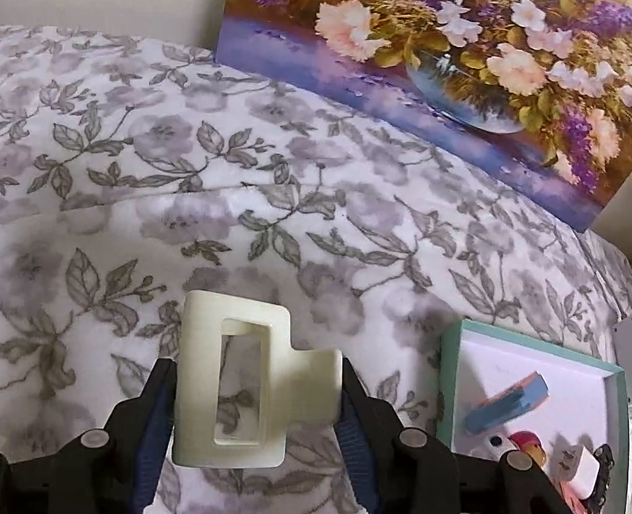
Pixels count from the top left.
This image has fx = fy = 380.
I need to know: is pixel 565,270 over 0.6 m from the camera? No
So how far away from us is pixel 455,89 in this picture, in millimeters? 400 mm
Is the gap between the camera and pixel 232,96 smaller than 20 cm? No
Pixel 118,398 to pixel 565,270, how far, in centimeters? 51 cm
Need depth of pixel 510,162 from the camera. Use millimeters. 445 mm
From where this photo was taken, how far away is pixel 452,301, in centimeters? 33 cm
